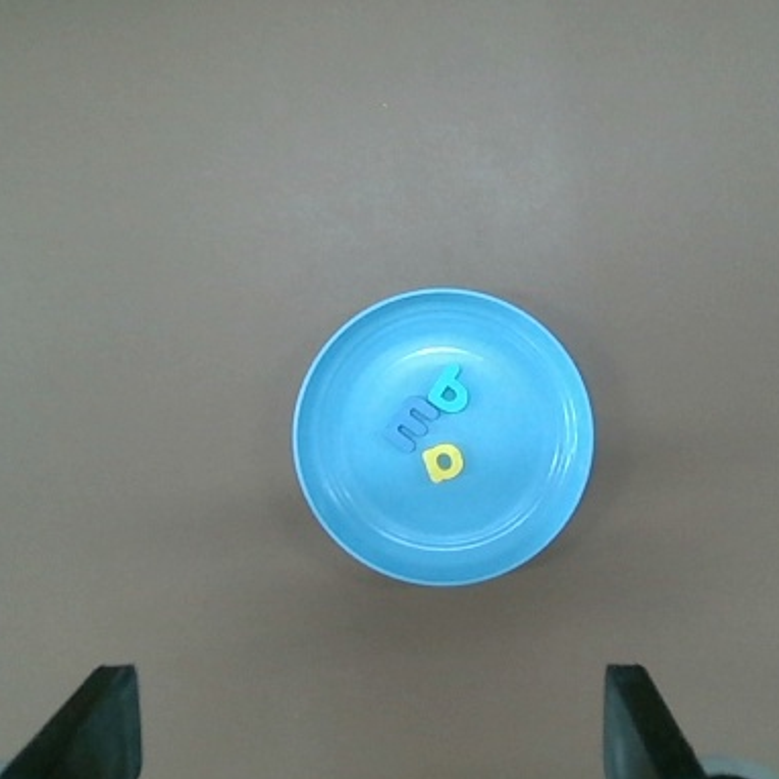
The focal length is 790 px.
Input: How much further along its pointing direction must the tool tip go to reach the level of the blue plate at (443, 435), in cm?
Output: 37.5cm
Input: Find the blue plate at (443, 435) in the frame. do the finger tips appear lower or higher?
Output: lower
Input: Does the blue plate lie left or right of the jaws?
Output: right
